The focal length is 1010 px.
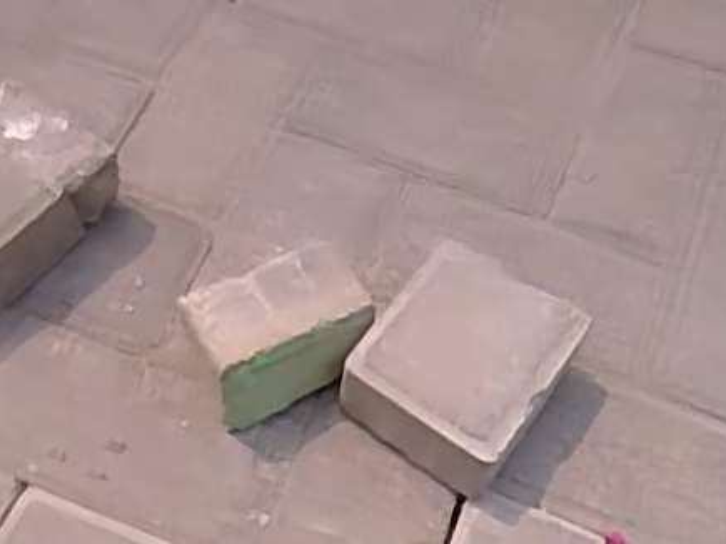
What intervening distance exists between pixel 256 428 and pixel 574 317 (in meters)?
0.21

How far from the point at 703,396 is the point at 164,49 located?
1.607ft

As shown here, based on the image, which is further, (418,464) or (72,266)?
(72,266)

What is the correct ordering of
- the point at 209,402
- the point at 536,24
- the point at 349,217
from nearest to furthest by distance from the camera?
the point at 209,402 < the point at 349,217 < the point at 536,24

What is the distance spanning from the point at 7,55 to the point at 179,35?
138 mm

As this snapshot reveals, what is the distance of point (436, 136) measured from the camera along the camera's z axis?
78.9 centimetres

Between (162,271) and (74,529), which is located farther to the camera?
(162,271)

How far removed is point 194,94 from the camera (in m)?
0.79

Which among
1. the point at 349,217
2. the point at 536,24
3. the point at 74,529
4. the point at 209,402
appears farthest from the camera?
the point at 536,24

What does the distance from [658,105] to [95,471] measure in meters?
0.53

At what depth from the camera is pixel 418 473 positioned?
0.62 metres

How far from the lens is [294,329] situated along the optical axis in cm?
58.8

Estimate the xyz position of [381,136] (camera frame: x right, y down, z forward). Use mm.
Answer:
(14, -105, 780)

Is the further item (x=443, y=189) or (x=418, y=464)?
(x=443, y=189)

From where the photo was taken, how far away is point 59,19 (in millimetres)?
811

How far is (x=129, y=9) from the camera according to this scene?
83.4cm

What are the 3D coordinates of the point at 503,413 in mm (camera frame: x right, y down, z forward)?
(81, 82, 587)

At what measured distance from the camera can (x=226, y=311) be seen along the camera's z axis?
59.5 centimetres

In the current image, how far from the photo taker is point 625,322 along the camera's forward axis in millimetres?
704

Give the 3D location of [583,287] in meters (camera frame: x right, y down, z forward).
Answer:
(0.155, 0.011, 0.714)

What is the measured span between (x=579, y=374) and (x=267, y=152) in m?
0.28

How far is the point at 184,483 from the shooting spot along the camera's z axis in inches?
24.20

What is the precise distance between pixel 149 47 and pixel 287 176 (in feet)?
0.57
